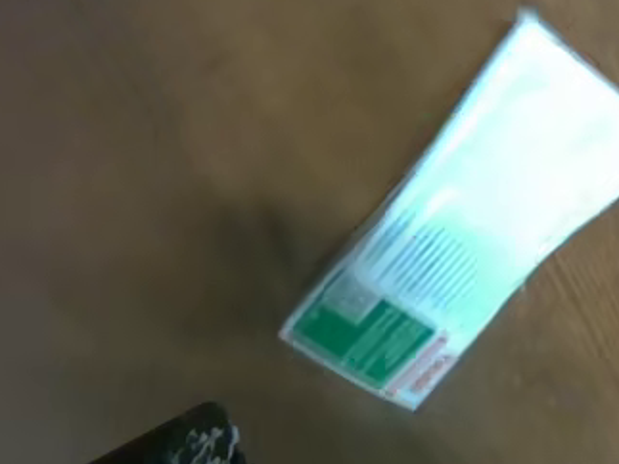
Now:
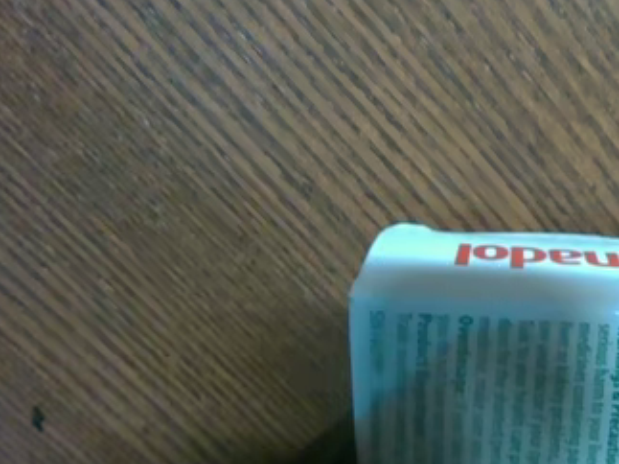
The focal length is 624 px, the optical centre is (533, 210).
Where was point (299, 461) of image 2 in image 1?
on the gripper
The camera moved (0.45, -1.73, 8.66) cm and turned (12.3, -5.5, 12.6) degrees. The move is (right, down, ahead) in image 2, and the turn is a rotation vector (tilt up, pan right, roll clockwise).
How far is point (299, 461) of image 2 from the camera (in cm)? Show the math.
Match in image 1: it moves with the camera, so can't triangulate
Estimated depth ≈ 7.4 cm
